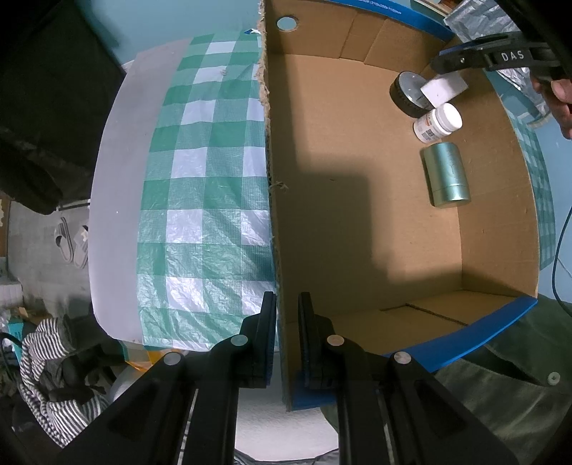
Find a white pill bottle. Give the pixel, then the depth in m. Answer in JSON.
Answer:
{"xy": [438, 123], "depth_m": 0.163}

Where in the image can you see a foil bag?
[475, 14]

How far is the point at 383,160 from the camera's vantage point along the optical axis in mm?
194

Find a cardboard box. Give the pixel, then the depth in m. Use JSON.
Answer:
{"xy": [357, 214], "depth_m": 0.188}

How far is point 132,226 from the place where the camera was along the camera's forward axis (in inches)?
6.84

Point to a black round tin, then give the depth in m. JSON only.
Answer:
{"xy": [405, 93], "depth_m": 0.174}

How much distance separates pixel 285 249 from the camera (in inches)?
7.00

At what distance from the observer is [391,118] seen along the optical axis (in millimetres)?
199

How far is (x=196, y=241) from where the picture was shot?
0.585 ft

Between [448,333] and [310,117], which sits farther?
[310,117]

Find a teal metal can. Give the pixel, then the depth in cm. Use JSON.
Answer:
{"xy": [446, 175], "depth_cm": 16.8}

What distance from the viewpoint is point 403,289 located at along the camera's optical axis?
18.7 cm

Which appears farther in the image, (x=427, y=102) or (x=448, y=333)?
(x=427, y=102)

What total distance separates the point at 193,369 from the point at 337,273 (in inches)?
5.51

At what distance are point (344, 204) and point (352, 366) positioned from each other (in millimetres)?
149

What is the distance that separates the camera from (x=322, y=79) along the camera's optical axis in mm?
196

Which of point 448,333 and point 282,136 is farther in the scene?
point 282,136

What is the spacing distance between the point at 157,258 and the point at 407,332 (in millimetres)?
211

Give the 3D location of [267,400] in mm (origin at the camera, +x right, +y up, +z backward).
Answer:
(-46, -424, -468)

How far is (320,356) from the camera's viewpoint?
71 mm

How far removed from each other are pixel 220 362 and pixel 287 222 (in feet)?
0.43

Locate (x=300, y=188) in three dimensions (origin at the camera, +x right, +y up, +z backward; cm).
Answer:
(1.4, 4.5, -18.5)
